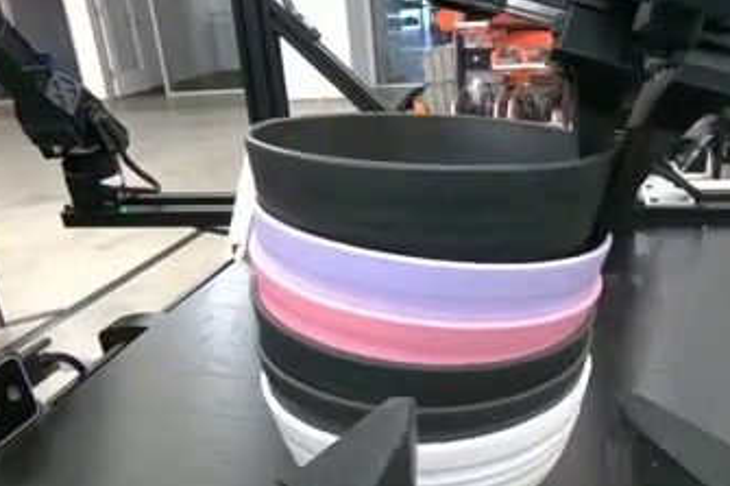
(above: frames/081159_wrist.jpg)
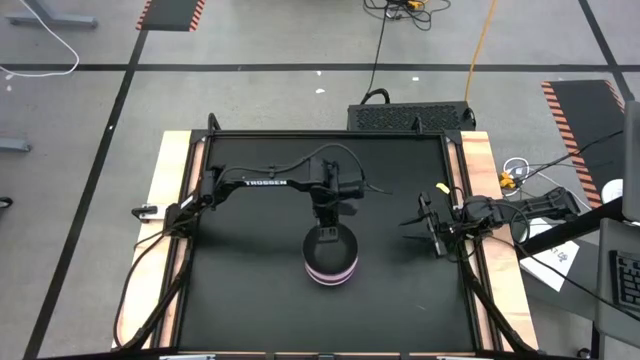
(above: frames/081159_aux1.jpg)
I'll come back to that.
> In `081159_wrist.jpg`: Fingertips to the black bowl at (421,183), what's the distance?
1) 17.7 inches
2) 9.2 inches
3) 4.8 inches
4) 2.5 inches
3
